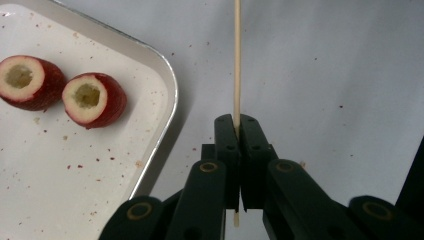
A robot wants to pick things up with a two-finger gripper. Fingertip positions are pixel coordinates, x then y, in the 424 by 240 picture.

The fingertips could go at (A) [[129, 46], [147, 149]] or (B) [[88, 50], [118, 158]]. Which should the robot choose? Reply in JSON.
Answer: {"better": "B", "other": "slips"}

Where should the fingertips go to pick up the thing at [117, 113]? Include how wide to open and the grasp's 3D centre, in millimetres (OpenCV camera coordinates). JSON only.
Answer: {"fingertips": [[89, 145], [117, 59]], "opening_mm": 53, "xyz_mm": [-64, -11, 128]}

